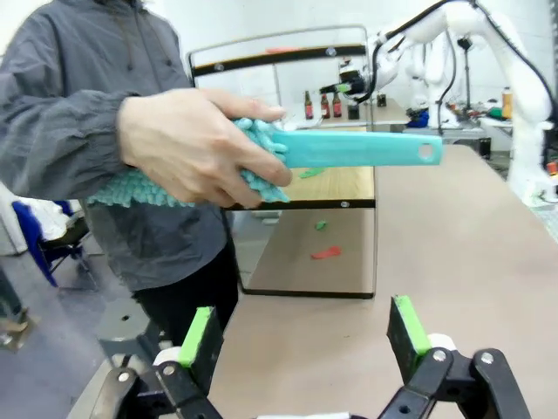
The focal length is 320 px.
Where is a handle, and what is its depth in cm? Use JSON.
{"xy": [312, 148], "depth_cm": 25.7}
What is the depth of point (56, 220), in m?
1.70
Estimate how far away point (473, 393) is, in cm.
7.8
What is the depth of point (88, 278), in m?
2.02
